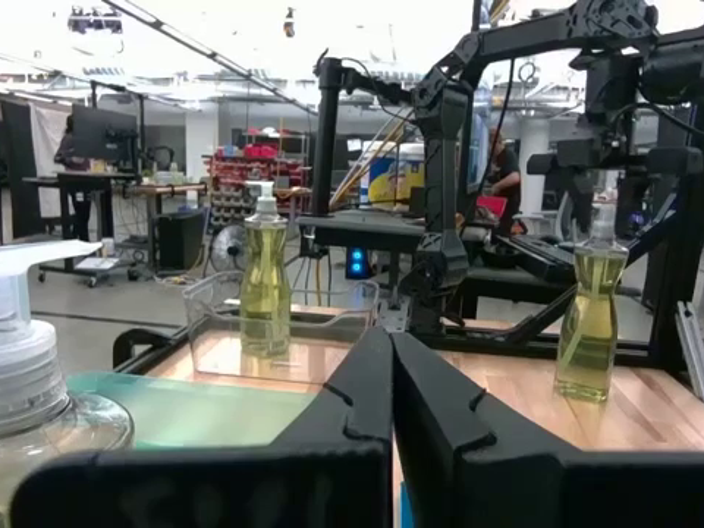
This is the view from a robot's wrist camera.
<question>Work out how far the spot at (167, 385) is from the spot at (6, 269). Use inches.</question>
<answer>That's roughly 15.0 inches.</answer>
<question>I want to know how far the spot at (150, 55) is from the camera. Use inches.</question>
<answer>The spot at (150, 55) sits about 178.3 inches away.</answer>
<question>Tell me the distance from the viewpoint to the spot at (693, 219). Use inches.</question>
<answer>It's roughly 25.7 inches from the lens.</answer>
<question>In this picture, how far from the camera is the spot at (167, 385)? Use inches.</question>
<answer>Around 18.8 inches.</answer>
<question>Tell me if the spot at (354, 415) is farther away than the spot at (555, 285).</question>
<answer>No</answer>
